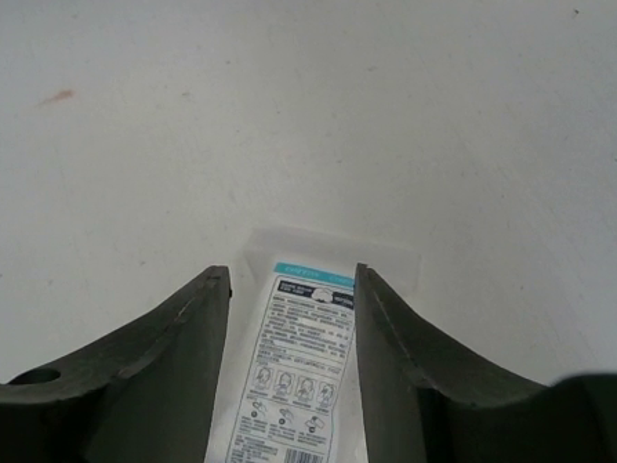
* **range offset pixel (590, 80) behind pixel (309, 293):** 9.6 cm
* **deeper object, pixel (279, 49) vs pixel (508, 246):** Pixel (279, 49)
* **closer one (pixel (327, 181), pixel (206, 340)):** Pixel (206, 340)
